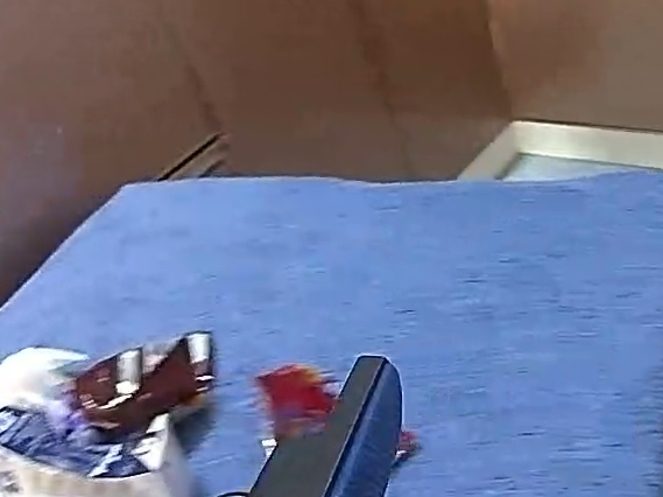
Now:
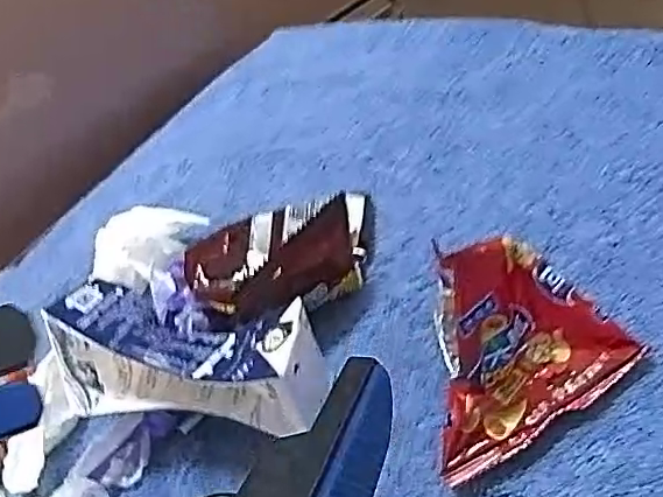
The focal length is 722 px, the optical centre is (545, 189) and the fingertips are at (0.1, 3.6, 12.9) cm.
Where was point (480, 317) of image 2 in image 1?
[289, 422]
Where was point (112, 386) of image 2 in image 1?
[27, 488]
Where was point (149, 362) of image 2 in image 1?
[57, 467]
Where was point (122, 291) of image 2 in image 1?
[30, 414]
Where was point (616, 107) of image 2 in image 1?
[396, 249]
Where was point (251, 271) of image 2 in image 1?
[125, 395]
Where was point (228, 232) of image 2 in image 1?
[104, 366]
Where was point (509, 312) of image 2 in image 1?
[310, 417]
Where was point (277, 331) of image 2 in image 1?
[148, 439]
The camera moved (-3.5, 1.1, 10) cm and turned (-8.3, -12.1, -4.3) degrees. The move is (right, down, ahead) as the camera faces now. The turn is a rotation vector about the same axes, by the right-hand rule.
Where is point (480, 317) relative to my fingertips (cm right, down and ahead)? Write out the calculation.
In image 1: (289, 422)
Lens distortion: too large to triangulate
Depth ≈ 23.1 cm
Right of the camera = (x − centre x) × depth / focal length = (480 − 545) × 23.1 / 722 = -2.1 cm
Down from the camera = (y − centre y) × depth / focal length = (317 − 189) × 23.1 / 722 = 4.1 cm
Offset = (right, down, depth) − fingertips = (-2.1, 4.1, 23.1) − (0.1, 3.6, 12.9) = (-2.2, 0.5, 10.2) cm
If I closed now, would that point be between the fingertips? no
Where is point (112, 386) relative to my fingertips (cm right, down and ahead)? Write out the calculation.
In image 1: (27, 488)
Lens distortion: too large to triangulate
Depth ≈ 24.8 cm
Right of the camera ≈ -17.7 cm
Down from the camera ≈ 8.0 cm
Offset = (right, down, depth) − fingertips = (-17.7, 8.0, 24.8) − (0.1, 3.6, 12.9) = (-17.8, 4.4, 11.9) cm
If I closed now, would that point be between the fingertips? no
